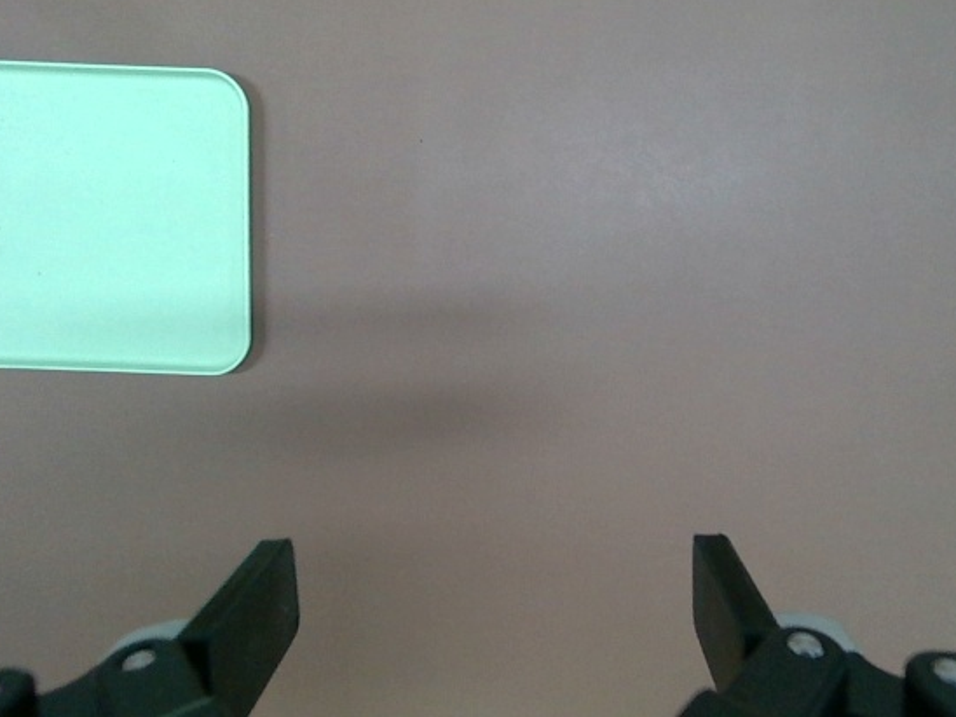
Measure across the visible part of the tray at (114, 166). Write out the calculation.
Actual size: about 26.6 cm
Edge pixels: (114, 67), (114, 370)
Size in the image = 370 - 67 = 303 px
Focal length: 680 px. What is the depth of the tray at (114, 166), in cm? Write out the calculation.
Depth = focal length * actual size / size in the image = 680 * 26.6 / 303 = 59.7 cm
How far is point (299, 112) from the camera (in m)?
0.583
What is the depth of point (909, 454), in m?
0.615
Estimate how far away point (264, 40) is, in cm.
57.6
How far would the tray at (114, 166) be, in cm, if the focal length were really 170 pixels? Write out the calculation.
Depth = focal length * actual size / size in the image = 170 * 26.6 / 303 = 14.9 cm
